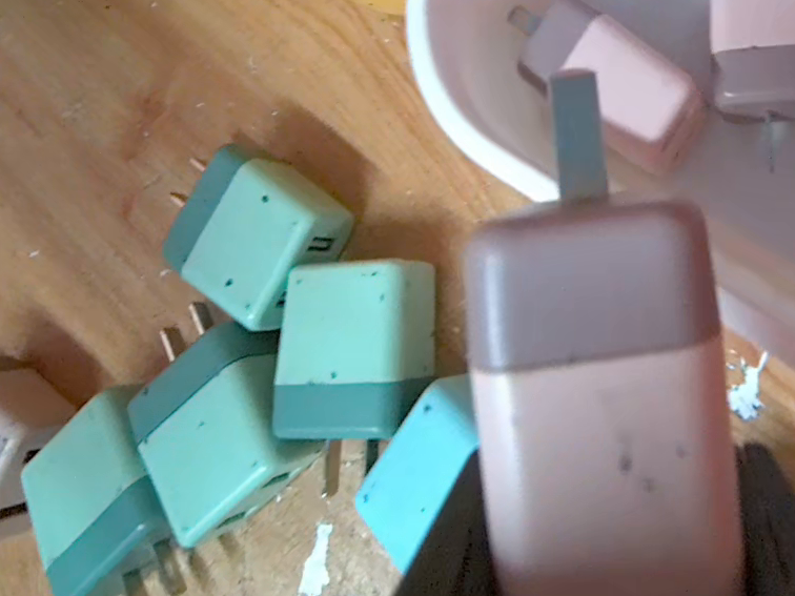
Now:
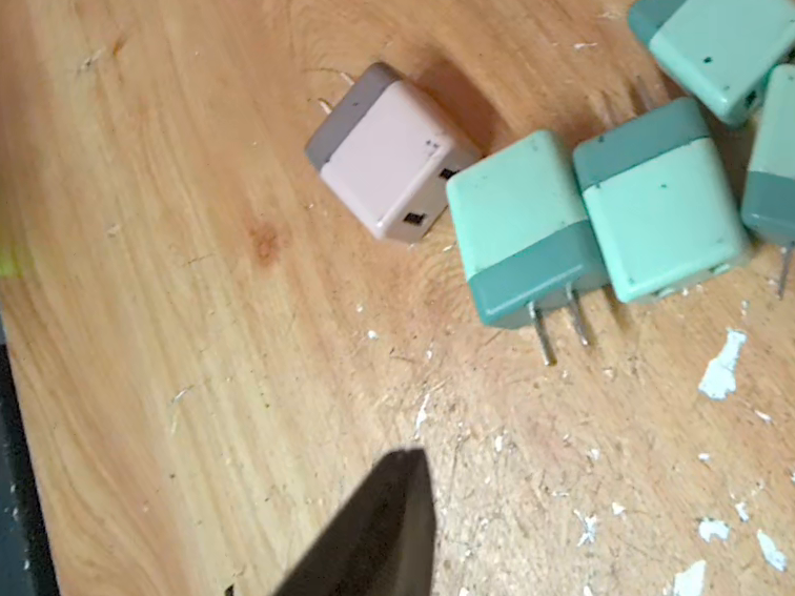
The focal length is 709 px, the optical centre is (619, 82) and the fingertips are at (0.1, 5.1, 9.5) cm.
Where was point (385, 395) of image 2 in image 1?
out of view
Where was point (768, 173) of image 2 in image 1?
[285, 385]
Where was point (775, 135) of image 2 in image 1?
[288, 343]
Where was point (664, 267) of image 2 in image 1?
[213, 503]
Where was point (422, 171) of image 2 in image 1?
out of view
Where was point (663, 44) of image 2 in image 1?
[191, 275]
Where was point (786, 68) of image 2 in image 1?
[296, 271]
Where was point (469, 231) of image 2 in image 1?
[42, 521]
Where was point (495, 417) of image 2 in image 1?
out of view
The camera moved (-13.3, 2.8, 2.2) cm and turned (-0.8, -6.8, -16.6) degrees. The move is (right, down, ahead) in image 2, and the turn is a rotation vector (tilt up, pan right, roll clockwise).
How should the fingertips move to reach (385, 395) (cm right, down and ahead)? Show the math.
In image 1: out of view, so can't triangulate
Estimated depth ≈ 23.6 cm
Right of the camera ≈ -7.8 cm
Down from the camera ≈ 9.8 cm
Offset = (right, down, depth) - fingertips = (-7.8, 9.8, 23.6) - (0.1, 5.1, 9.5) = (-7.9, 4.7, 14.1) cm
Between the fingers? no
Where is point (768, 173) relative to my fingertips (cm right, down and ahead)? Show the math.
In image 1: (285, 385)
Lens distortion: small
Corrected for the turn = (285, 385) rotated by (0.8, 6.8, 16.6) degrees = (317, 268)
Parallax in x = 317 - 768 = -451 px
Pixels from centre = 317 - 619 = -302 px
Depth = (focal length * move right - pixels from centre * move ahead) / parallax = (709 * (-13.3) - (-302) * 2.2) / (-451) = (-9429.7 - (-664.4)) / (-451) = -8765.3 / (-451) = 19.4 cm
Right of the camera ≈ 4.1 cm
Down from the camera ≈ 2.3 cm
Offset = (right, down, depth) - fingertips = (4.1, 2.3, 19.4) - (0.1, 5.1, 9.5) = (4.0, -2.8, 9.9) cm
Between the fingers? no
